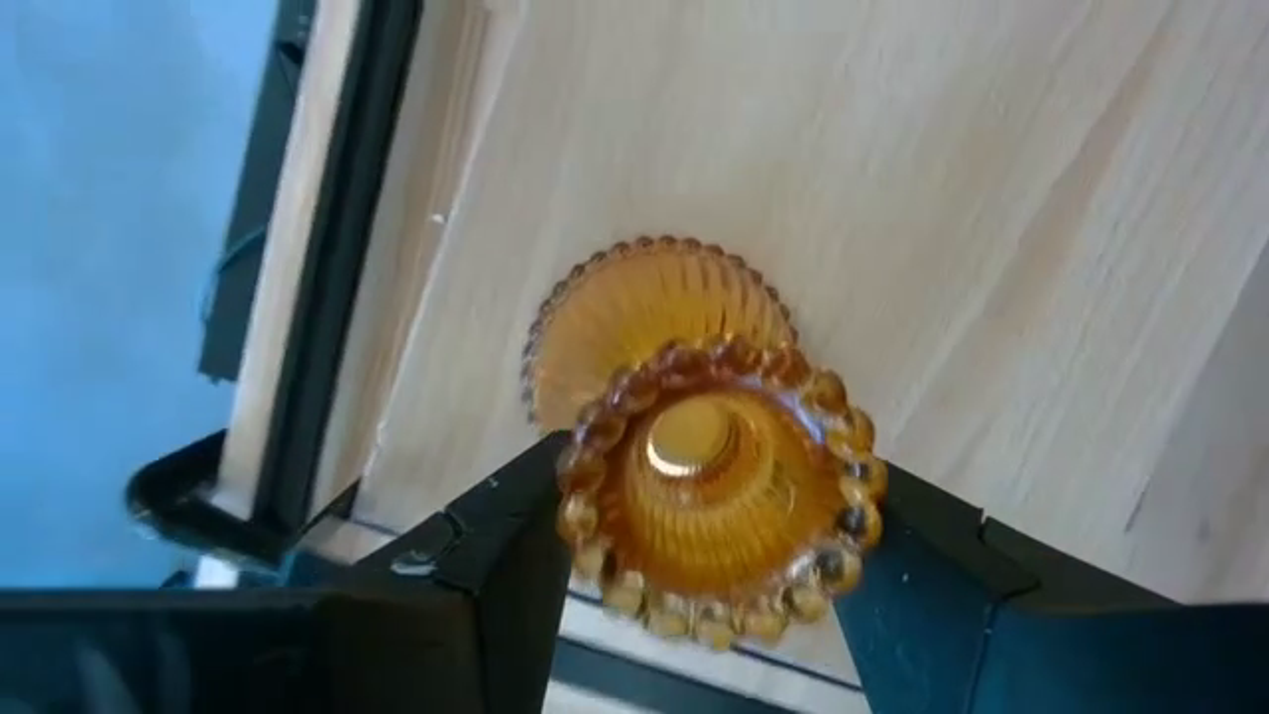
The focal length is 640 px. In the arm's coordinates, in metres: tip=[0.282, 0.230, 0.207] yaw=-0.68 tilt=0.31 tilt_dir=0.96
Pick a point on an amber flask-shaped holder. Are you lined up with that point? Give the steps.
Amber flask-shaped holder: at (708, 494)
Going straight down, the gripper lands at: (698, 473)
Gap right in the picture ≈ 0.000 m
Gap up in the picture ≈ 0.002 m
Picture right, in the arm's axes = (cos(yaw), sin(yaw)) = (cos(-0.68), sin(-0.68)) = (0.778, -0.629)
Picture up, in the arm's axes = (-sin(yaw), cos(yaw)) = (0.629, 0.778)
Move = gap right × picture right + gap up × picture up = 0.000 × (0.778, -0.629) + 0.002 × (0.629, 0.778) = (0.001, 0.002) m
New position = tip + move = (0.282, 0.230) + (0.001, 0.002) = (0.283, 0.232) m
Length of the move = √(0.001² + 0.002²) = 0.002 m
Lined up (within 0.02 m)? 0.002 < 0.02, so yes
